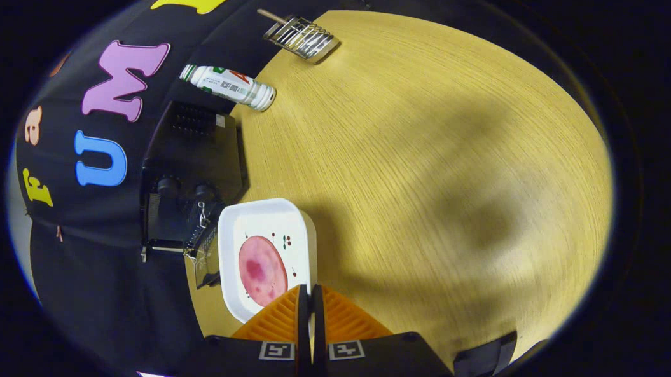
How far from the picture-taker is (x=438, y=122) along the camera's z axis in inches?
6.28

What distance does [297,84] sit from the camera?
308 mm

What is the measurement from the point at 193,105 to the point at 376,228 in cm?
47.0

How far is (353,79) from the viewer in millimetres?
227

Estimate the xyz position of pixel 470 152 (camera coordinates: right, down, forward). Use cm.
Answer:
(10.9, -3.4, 14.0)

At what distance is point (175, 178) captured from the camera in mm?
250

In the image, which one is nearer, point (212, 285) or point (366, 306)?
point (366, 306)

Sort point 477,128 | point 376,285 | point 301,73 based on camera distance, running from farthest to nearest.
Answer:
point 301,73 → point 376,285 → point 477,128

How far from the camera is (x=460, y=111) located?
0.146m

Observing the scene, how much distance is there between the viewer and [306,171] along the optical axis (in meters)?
0.255

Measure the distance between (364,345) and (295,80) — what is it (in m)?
0.397

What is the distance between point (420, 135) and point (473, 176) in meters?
0.062

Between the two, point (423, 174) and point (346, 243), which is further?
point (346, 243)

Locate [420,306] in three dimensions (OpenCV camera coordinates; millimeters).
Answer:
(78, 114, 143)

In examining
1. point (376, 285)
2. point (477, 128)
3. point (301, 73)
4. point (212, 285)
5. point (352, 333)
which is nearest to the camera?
point (352, 333)

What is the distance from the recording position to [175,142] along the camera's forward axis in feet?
0.875

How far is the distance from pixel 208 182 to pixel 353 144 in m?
0.236

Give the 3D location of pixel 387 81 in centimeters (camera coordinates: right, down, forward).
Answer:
(6.0, -13.6, 19.6)

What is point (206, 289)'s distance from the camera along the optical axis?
465 millimetres

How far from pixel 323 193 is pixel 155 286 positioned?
1.192m

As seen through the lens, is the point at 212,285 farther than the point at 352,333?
Yes

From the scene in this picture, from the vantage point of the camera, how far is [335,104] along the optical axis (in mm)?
241

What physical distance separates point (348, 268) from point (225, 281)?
151mm
